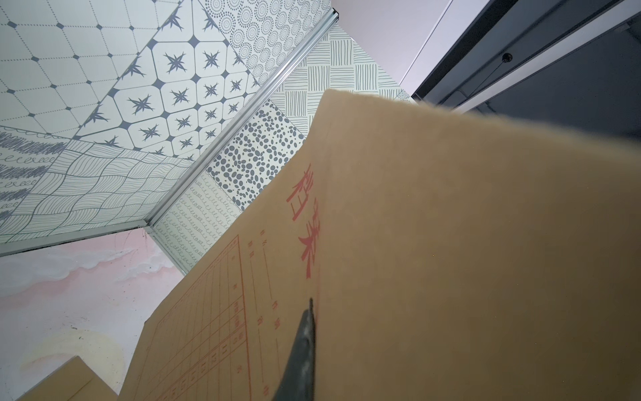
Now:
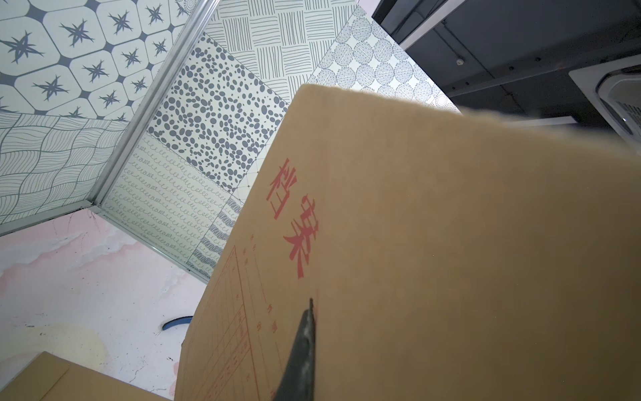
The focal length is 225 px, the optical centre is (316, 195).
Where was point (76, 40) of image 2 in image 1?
[177, 101]
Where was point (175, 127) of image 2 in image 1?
[229, 170]
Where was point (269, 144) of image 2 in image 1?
hidden
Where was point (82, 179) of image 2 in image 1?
[146, 203]
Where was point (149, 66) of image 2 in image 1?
[221, 121]
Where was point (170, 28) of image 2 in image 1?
[244, 95]
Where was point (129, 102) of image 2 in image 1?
[199, 146]
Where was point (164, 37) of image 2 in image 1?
[238, 101]
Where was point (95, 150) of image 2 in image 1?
[163, 180]
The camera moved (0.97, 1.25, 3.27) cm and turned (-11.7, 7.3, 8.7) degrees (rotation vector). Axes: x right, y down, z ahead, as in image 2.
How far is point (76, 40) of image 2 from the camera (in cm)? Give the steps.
In image 1: (177, 101)
Lens distortion: small, but non-square pixels can throw off triangulation
Depth ≈ 41.9 cm
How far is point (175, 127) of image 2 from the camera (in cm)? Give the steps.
In image 1: (229, 170)
Lens distortion: small
With the camera's turn undone = (229, 170) rotated by (11.7, -7.3, -8.7) degrees = (183, 136)
Parallax in y = 136 − 127 = 9 px, too small to triangulate
Depth ≈ 71.5 cm
